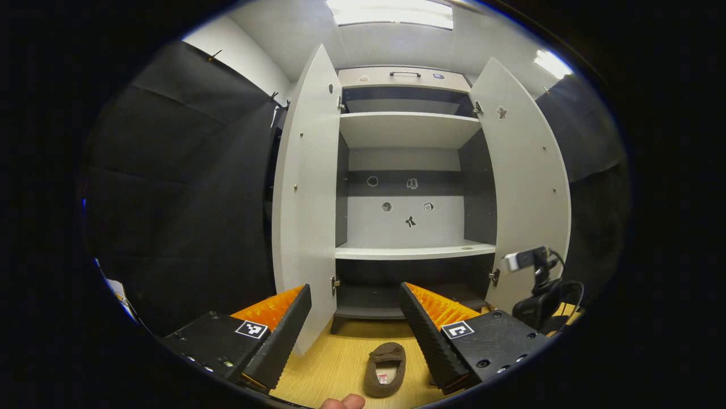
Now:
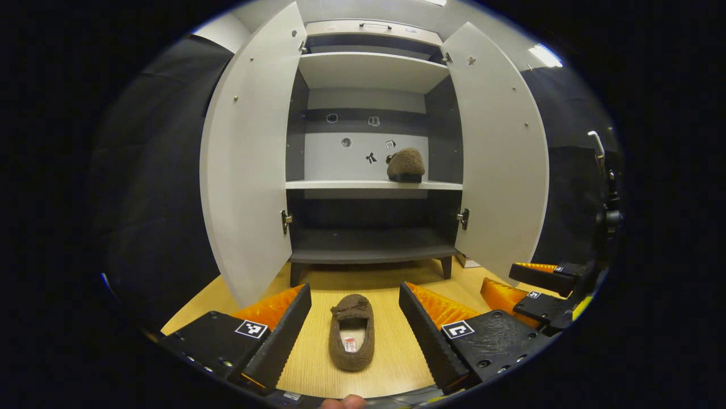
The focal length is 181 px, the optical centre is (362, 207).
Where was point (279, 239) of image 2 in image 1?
[328, 300]
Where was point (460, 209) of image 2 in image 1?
[492, 269]
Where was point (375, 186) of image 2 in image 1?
[414, 251]
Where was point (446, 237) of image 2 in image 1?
[477, 292]
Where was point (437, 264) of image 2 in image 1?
hidden
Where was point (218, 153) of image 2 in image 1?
[285, 242]
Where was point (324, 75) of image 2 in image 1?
[363, 135]
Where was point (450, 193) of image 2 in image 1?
[484, 256]
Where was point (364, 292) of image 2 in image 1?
[399, 340]
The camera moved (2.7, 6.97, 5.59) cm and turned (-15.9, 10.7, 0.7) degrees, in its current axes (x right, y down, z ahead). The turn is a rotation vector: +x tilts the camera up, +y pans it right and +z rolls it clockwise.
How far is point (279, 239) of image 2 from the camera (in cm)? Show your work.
Match in image 1: (328, 300)
Lens distortion: too large to triangulate
Estimated depth ≈ 36.7 cm
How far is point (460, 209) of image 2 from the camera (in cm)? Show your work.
Match in image 1: (492, 269)
Lens distortion: too large to triangulate
Estimated depth ≈ 46.9 cm
